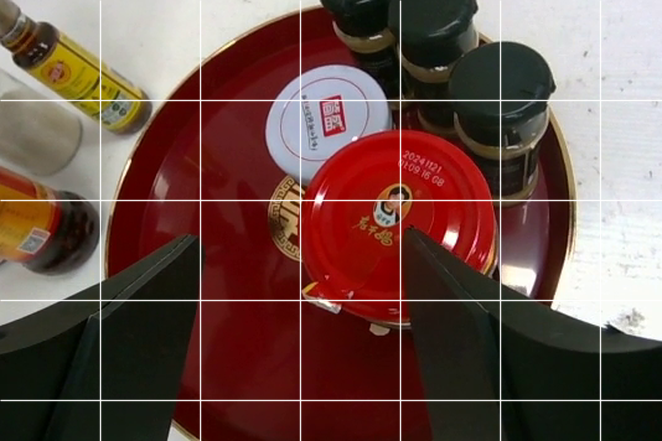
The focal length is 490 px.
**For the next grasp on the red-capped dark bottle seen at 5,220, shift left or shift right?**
left

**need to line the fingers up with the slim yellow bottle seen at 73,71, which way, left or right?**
left

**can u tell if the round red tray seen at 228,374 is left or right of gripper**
left

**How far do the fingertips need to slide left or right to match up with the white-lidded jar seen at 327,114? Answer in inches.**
right: 0.4 inches

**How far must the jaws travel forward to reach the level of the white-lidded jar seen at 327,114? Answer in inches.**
approximately 3.6 inches

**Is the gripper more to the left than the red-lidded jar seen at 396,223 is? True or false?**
true

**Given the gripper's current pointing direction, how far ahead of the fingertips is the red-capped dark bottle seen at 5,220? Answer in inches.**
approximately 4.0 inches

